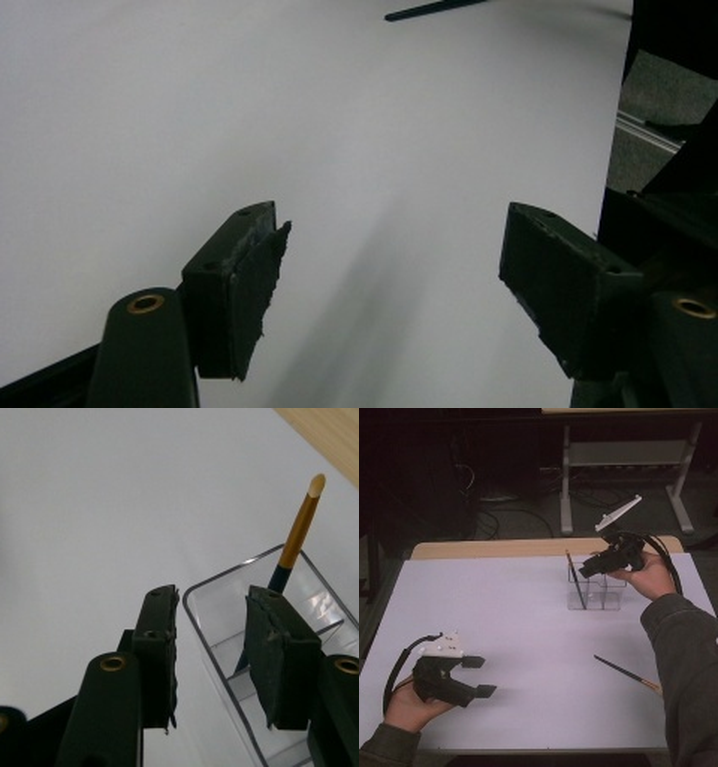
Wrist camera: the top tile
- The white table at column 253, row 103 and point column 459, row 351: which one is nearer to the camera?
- Looks like point column 459, row 351.
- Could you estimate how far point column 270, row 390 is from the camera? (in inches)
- It's roughly 6.0 in from the lens.
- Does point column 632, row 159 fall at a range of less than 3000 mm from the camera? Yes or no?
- yes
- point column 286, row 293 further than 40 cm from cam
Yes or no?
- no
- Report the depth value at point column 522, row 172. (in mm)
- Roughly 229 mm from the viewpoint.
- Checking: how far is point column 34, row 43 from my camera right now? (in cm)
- Somewhere near 22.8 cm.
